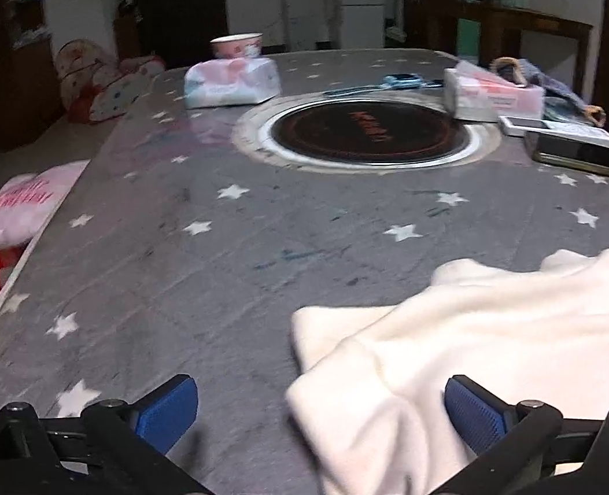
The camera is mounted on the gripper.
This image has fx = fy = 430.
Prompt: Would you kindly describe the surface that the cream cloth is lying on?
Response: It is lying on a grey table covering patterned with white stars.

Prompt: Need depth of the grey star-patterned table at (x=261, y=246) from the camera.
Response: Around 288 millimeters.

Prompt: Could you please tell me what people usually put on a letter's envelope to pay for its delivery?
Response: A postage stamp

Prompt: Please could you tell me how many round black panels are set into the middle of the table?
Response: Just one

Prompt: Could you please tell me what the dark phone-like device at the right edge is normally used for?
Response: Making calls and sending messages

